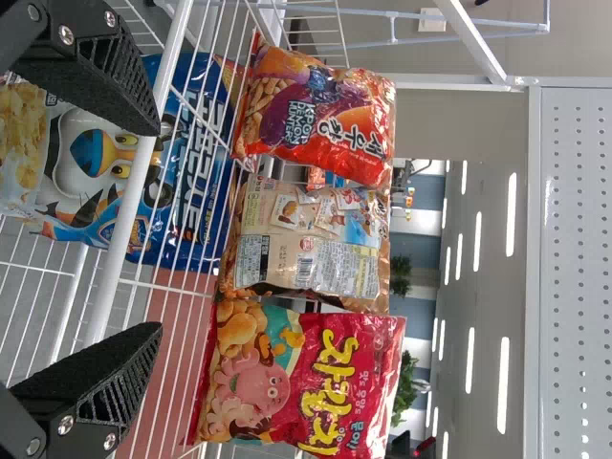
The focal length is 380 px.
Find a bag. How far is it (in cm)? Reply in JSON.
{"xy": [307, 382], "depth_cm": 38.5}
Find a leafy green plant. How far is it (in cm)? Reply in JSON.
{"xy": [403, 401], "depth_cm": 730.5}
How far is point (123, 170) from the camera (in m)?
0.430
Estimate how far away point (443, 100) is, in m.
1.739
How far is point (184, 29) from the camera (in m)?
0.318
